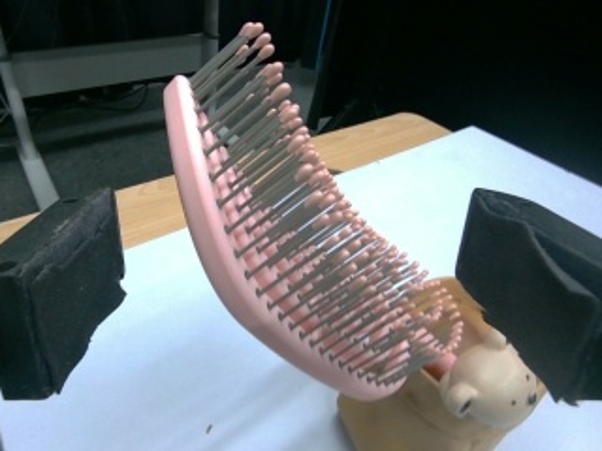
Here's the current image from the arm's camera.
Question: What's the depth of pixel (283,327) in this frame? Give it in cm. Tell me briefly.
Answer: The distance from the camera to pixel (283,327) is 8.9 cm.

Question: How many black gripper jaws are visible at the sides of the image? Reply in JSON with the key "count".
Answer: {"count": 2}

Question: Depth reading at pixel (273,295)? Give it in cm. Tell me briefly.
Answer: From where the picture was taken, pixel (273,295) is about 8.8 cm away.

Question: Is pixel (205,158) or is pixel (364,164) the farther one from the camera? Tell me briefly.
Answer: Seen from the camera, of pixel (205,158) and pixel (364,164) the further one is pixel (364,164).

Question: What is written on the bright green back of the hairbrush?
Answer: The hairbrush is pink, not bright green, and no writing can be seen on it.

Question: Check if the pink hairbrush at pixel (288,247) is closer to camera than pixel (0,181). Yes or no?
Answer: Yes.

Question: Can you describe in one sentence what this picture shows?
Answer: A hairbrush with many ball-tipped bristles stands in a tan animal-shaped holder on a white surface, with a dark gripper jaw on either side.

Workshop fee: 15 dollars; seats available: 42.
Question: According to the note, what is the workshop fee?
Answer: The workshop fee is 15 dollars.

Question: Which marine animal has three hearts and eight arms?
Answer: The octopus

